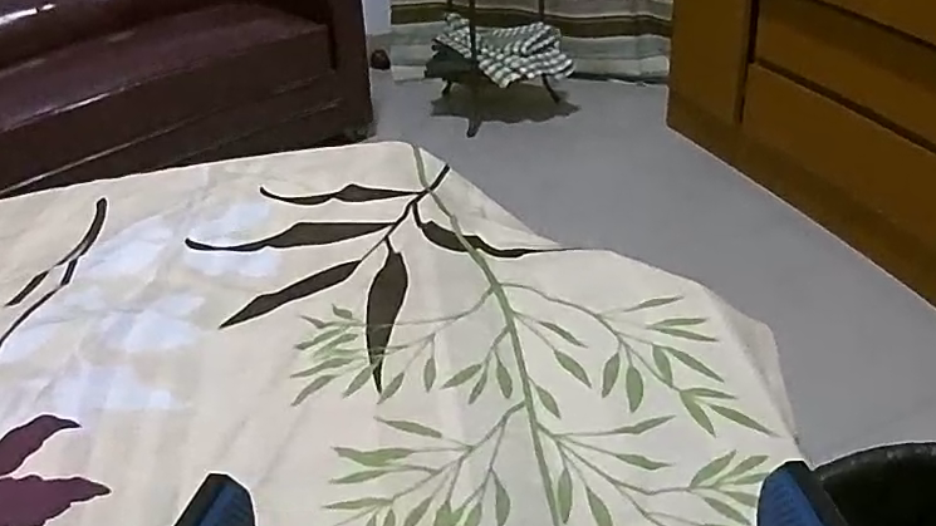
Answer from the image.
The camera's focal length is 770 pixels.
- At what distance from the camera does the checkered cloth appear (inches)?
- Approx. 79.0 in
